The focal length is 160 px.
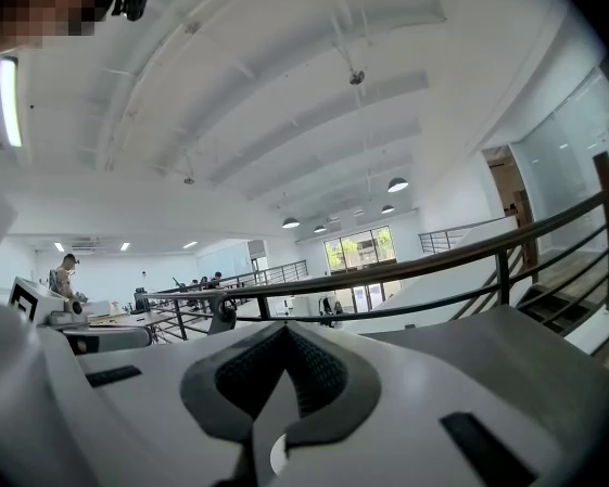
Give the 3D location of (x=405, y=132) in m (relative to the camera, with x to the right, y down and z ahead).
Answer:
(2.786, -2.961, 3.623)

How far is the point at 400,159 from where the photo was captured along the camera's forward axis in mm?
4947

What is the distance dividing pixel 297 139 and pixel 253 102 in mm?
1457

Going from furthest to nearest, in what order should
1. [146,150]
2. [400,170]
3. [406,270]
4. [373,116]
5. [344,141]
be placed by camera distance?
[400,170] → [344,141] → [373,116] → [146,150] → [406,270]

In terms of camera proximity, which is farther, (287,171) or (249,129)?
(287,171)

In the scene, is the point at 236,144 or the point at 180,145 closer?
the point at 180,145

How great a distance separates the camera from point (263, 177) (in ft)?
15.82

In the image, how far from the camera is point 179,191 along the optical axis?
11.360 feet

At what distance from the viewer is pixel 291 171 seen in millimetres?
4896

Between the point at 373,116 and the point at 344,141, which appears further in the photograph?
the point at 344,141

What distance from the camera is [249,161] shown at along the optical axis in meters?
3.71

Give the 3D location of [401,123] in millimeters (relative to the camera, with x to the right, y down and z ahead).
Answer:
(2508, -3020, 3333)

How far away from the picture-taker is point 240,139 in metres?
3.06

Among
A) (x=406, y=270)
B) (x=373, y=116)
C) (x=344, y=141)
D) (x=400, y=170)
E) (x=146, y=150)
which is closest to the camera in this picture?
(x=406, y=270)

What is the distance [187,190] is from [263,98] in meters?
3.05

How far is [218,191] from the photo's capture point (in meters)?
4.56

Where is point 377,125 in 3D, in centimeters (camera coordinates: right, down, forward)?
(184.3, -288.9, 339.7)

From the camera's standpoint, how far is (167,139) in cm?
220.2

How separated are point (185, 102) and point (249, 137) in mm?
1534

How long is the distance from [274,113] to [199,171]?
99.09 inches

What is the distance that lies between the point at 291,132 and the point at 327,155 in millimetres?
1545

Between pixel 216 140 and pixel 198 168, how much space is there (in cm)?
113.3

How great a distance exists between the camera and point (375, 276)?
75.7 cm
